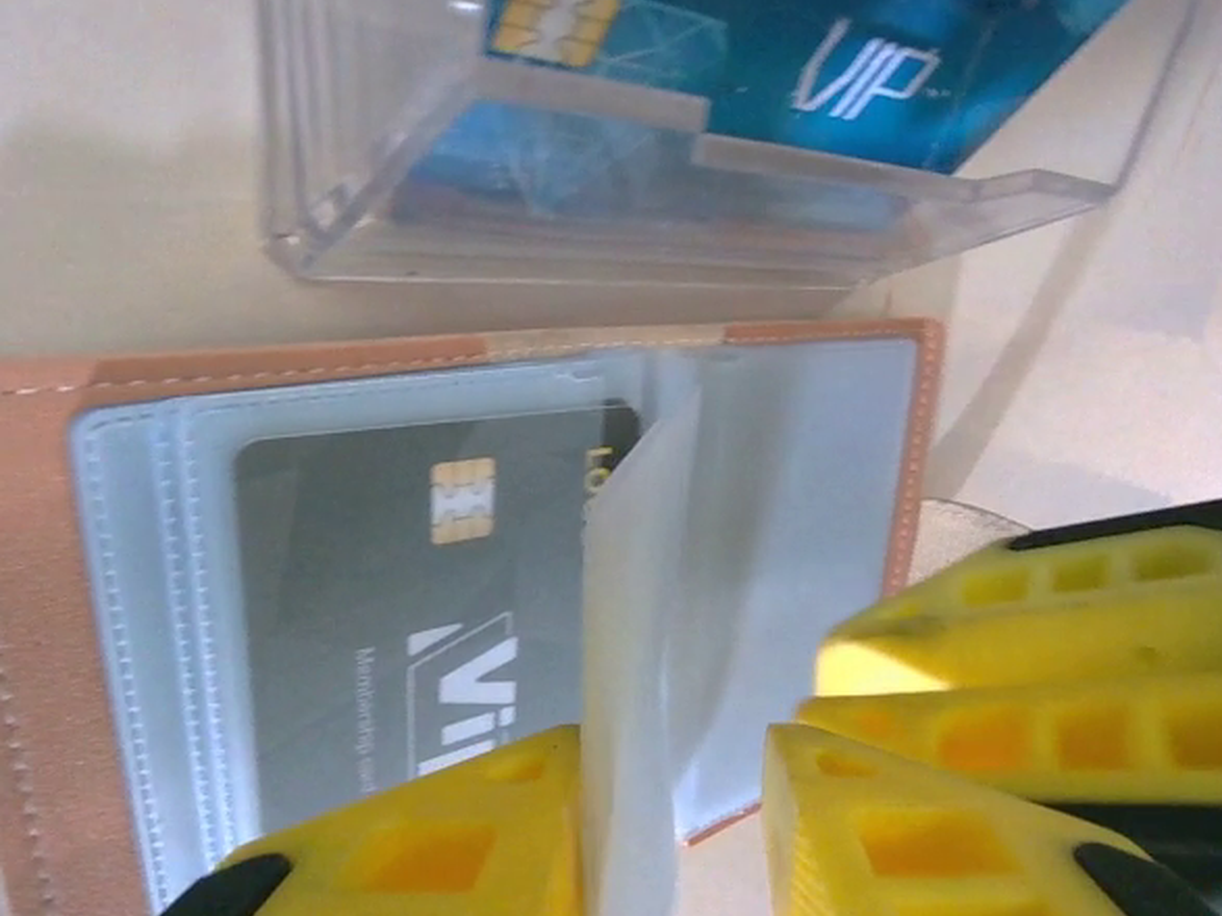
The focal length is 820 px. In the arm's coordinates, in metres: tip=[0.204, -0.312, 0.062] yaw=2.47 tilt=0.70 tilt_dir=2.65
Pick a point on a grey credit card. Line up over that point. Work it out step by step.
Grey credit card: pixel (396, 608)
Going straight down, the gripper lands at: (517, 635)
Offset right in the image: about -0.017 m
Offset up in the image: about 0.010 m
Image right, in the arm's axes = (cos(yaw), sin(yaw)) = (cos(2.47), sin(2.47)) = (-0.783, 0.622)
Image up, in the arm's axes = (-sin(yaw), cos(yaw)) = (-0.622, -0.783)
Move = offset right * image right + offset up * image up = -0.017 * (-0.783, 0.622) + 0.010 * (-0.622, -0.783) = (0.007, -0.018) m
Goal = tip + move = (0.204, -0.312) + (0.007, -0.018) = (0.211, -0.330) m
Length of the move = sqrt(0.007^2 + (-0.018)^2) = 0.019 m
Already lined up (within 0.02 m)? 0.019 < 0.02, so yes
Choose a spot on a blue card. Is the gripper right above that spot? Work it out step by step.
Blue card: pixel (875, 57)
Going straight down, the gripper lands at: (517, 635)
Offset right in the image: about 0.042 m
Offset up in the image: about 0.078 m
Image right, in the arm's axes = (cos(yaw), sin(yaw)) = (cos(2.47), sin(2.47)) = (-0.783, 0.622)
Image up, in the arm's axes = (-sin(yaw), cos(yaw)) = (-0.622, -0.783)
Move = offset right * image right + offset up * image up = 0.042 * (-0.783, 0.622) + 0.078 * (-0.622, -0.783) = (-0.081, -0.035) m
Goal = tip + move = (0.204, -0.312) + (-0.081, -0.035) = (0.123, -0.347) m
Length of the move = sqrt((-0.081)^2 + (-0.035)^2) = 0.088 m
Lined up (within 0.02 m)? 0.088 >= 0.02, so no
